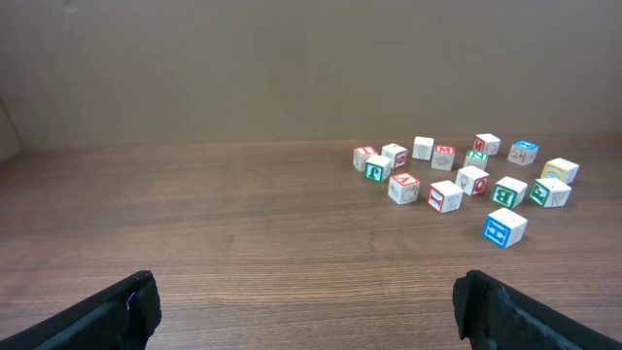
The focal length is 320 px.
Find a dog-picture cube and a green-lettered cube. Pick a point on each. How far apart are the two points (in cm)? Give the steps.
Dog-picture cube: at (402, 181), depth ≈ 42.8 cm
Green-lettered cube: at (510, 189), depth ≈ 40.7 cm
Gap across the image ≈ 13.6 cm
Depth gap = 42.8 - 40.7 = 2.1 cm
Total distance = √(gap across the image² + depth gap²) = √(13.6² + 2.1²) = 13.8 cm
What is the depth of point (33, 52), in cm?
53.4
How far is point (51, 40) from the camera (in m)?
0.524
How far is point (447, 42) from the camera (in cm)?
54.7
